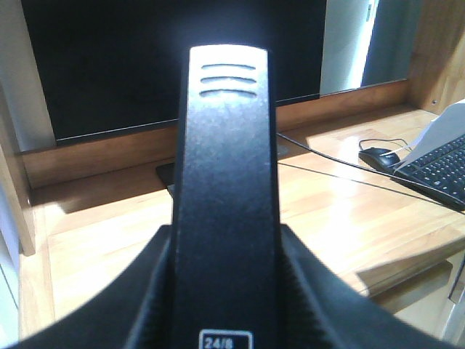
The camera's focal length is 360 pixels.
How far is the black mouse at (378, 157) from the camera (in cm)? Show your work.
Physical size ~ 7.7 cm
Edge pixels: (365, 149), (393, 166)
Apparent size = sqrt((393 - 365)**2 + (166 - 149)**2) = 33 px
Distance from the camera = focal length * physical size / apparent size = 360 * 7.7 / 33 = 84.0 cm
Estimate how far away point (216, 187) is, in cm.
10.3
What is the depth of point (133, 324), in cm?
6.4
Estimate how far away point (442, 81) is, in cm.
106.1
